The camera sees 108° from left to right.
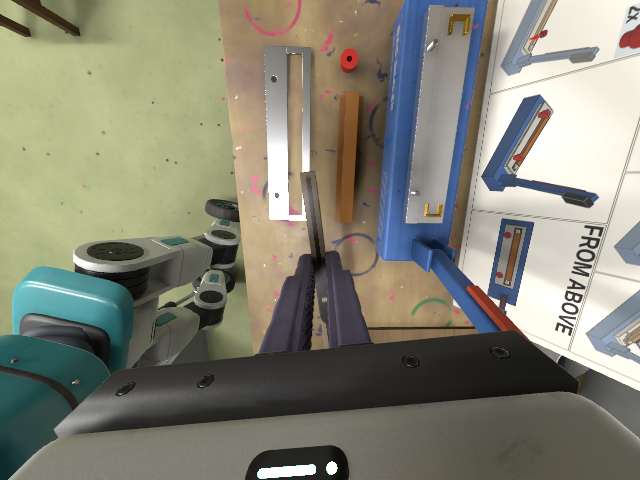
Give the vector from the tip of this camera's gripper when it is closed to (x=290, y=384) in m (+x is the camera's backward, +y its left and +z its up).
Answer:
(0.144, 0.008, -0.017)

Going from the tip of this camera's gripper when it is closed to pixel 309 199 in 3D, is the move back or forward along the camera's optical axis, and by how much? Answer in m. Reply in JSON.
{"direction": "back", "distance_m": 0.024}

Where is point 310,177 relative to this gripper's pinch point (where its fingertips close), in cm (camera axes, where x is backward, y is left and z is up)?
(2.9, 0.8, 6.9)

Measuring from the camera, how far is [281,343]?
0.311 feet

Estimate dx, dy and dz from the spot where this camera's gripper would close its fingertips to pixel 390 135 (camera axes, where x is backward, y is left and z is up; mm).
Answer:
(-90, -88, 154)

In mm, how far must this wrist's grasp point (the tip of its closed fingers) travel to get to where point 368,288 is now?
210

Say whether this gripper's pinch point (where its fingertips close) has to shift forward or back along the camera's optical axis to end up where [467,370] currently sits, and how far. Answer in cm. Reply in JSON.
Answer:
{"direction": "back", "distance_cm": 14.7}

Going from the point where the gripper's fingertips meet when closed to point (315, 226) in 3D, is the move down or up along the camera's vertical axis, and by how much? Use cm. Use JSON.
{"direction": "up", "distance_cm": 3.3}

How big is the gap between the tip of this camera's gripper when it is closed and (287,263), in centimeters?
18.1

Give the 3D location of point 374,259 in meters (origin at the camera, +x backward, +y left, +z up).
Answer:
(-0.378, -0.087, -0.031)

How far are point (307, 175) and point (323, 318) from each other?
12.4 cm

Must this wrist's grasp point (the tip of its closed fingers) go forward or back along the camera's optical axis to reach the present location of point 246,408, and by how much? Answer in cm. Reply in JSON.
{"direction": "back", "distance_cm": 14.9}

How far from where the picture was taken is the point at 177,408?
6.0cm

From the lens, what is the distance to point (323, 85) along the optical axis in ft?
1.031

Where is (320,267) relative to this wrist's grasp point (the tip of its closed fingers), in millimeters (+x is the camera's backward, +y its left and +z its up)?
(10, 0, -1)

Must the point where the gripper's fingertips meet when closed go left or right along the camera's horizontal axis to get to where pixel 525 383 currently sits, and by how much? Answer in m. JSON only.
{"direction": "right", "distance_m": 0.047}

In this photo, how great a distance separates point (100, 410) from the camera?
6.3 cm

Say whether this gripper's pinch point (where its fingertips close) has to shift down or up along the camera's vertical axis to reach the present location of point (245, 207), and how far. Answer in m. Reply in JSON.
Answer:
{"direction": "up", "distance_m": 0.071}
